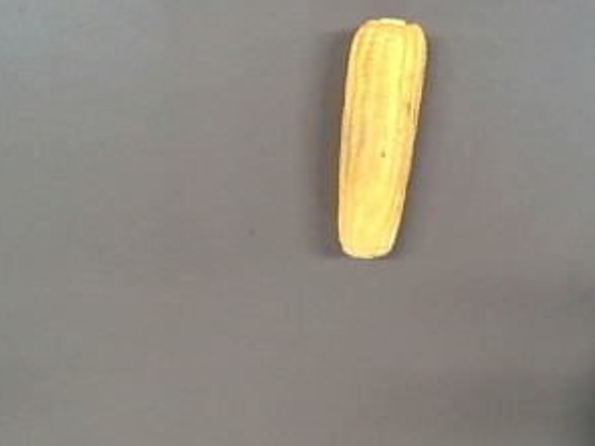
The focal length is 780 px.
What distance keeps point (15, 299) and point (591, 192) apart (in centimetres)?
42.6

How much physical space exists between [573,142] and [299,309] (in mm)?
230

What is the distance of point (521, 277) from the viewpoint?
571mm

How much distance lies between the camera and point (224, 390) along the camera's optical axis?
0.583 metres

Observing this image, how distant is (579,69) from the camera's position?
0.547 metres

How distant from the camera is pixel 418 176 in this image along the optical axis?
558 mm

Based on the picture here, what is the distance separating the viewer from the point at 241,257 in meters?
0.567

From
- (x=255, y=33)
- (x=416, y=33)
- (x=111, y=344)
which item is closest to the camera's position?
(x=416, y=33)

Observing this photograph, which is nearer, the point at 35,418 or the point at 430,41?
the point at 430,41

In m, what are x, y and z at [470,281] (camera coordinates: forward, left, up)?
(0.571, -0.128, -0.044)

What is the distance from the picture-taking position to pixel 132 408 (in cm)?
58.5

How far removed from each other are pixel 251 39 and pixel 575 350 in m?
0.330

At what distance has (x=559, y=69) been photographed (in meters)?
0.546

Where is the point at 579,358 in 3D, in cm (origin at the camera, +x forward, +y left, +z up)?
(58.2, -21.5, -10.3)

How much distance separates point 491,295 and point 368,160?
0.149 meters

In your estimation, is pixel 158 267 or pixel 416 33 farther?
pixel 158 267

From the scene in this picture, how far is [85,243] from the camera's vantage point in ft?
1.848

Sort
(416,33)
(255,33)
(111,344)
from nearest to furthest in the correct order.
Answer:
(416,33), (255,33), (111,344)

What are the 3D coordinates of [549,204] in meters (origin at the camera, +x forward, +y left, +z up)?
(0.562, -0.182, 0.013)

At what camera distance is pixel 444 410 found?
588 millimetres

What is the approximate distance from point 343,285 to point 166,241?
132 mm

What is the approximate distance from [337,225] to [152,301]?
5.87 inches

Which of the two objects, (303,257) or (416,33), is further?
(303,257)
